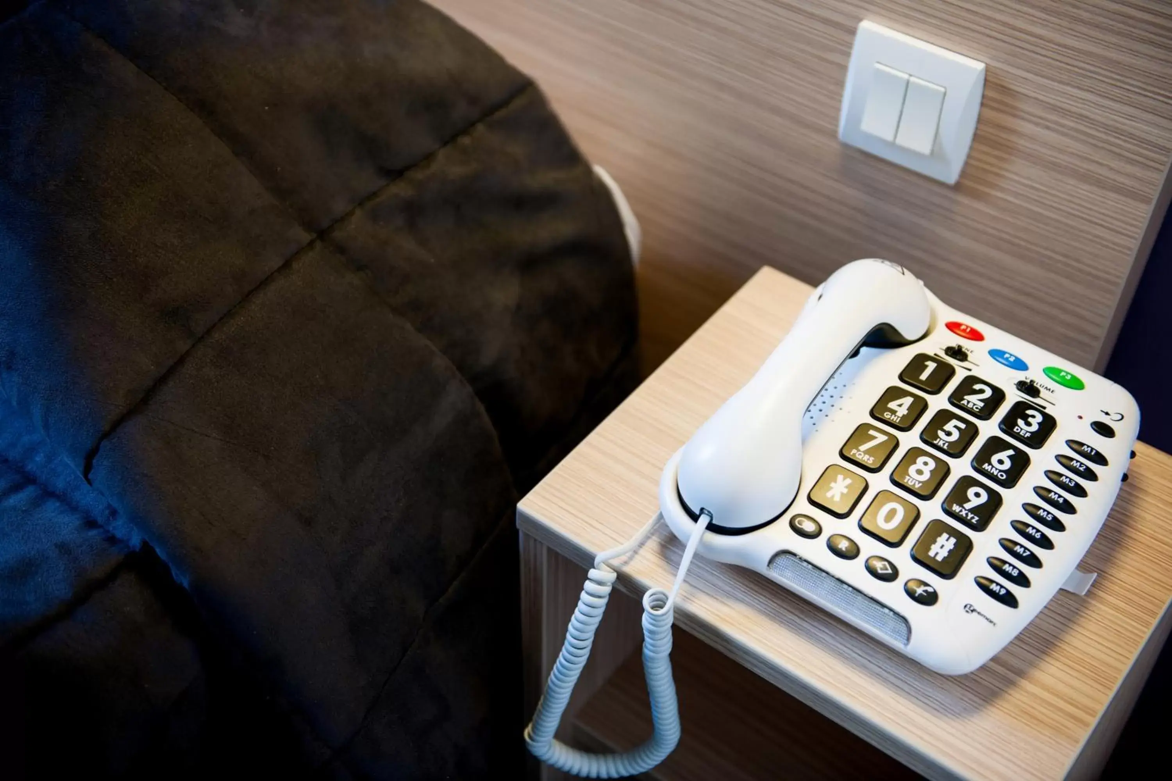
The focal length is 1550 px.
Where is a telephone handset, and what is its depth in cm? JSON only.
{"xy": [786, 387], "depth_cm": 86.4}
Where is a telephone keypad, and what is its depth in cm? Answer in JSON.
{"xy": [961, 491], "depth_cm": 86.1}
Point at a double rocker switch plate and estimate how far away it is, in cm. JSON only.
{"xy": [911, 102], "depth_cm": 98.9}
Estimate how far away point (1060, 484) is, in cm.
86.6
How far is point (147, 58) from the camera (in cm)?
93.5
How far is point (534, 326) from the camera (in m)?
1.037
